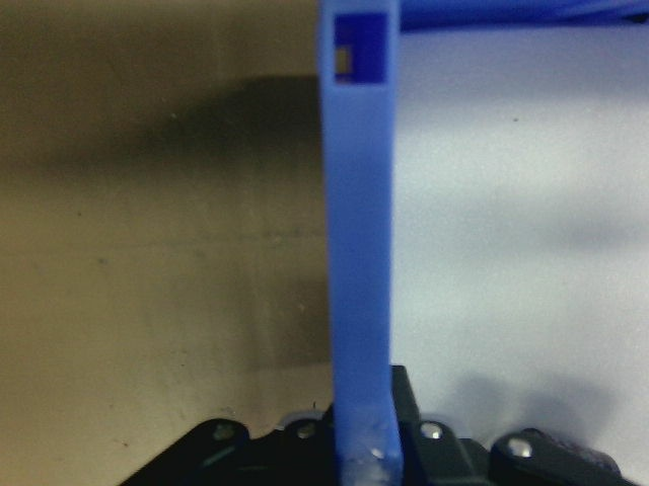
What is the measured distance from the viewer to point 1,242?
0.800 ft

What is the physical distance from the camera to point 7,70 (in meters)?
0.22

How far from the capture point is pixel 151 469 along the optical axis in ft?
0.33

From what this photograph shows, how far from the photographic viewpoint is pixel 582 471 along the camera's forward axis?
0.10m

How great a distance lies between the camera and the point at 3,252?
246 mm

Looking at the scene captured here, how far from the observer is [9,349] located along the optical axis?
26.5 cm
